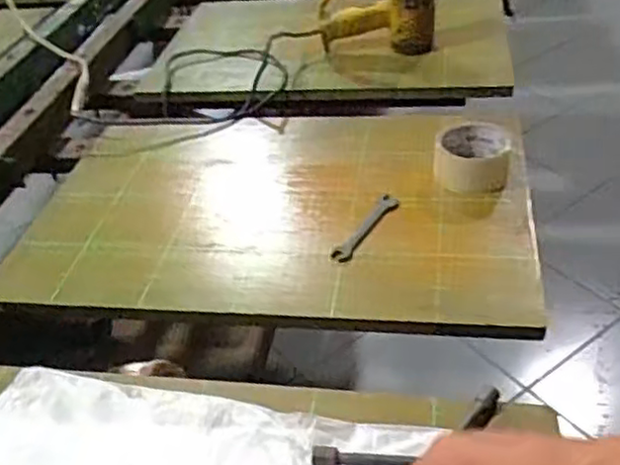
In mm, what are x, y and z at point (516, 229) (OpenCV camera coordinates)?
(222, -4, 750)

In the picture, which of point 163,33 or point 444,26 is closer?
point 444,26

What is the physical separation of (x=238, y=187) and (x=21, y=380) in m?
0.364

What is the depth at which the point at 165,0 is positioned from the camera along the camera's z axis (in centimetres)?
137.5

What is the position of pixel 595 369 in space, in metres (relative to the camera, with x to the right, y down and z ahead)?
(0.739, 0.354, 1.808)

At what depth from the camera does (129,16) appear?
4.412 ft

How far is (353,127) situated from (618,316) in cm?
127.8

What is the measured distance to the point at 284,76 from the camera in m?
1.119

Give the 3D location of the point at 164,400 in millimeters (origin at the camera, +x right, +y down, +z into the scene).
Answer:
(-128, 147, 607)

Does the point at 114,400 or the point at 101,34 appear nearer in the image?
the point at 114,400

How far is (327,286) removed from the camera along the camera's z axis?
2.324 ft

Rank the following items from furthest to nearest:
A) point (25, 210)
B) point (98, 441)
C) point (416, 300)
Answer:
point (25, 210), point (416, 300), point (98, 441)

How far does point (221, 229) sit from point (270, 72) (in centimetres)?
39.1

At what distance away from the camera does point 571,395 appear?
1.781 meters

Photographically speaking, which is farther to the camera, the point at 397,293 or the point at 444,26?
the point at 444,26

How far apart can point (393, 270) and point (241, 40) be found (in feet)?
2.780

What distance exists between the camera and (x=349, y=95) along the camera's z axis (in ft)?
3.482

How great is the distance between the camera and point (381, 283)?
0.707 meters

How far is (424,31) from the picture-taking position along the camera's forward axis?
1138 mm

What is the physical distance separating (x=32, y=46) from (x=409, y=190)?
2.440ft

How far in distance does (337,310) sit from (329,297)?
18 millimetres

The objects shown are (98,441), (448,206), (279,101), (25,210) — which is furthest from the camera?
(279,101)

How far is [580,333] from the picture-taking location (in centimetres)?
185.5
